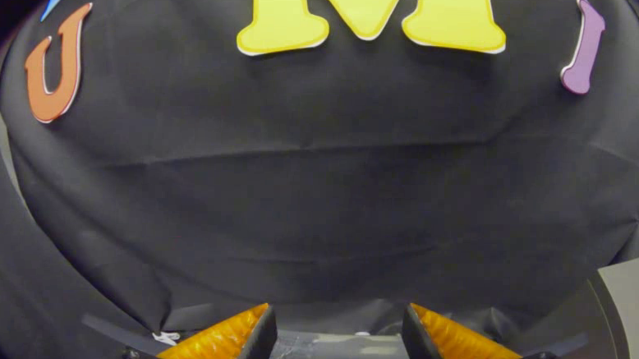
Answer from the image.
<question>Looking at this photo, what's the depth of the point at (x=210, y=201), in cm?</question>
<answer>47.6 cm</answer>
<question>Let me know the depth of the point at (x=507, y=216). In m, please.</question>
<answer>0.477 m</answer>
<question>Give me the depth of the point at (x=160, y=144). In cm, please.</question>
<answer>40.9 cm</answer>
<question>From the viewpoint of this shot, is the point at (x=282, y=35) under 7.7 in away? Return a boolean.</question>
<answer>false</answer>
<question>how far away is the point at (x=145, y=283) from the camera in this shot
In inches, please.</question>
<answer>26.6 in</answer>
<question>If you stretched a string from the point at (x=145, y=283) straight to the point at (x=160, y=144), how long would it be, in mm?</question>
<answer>606 mm</answer>
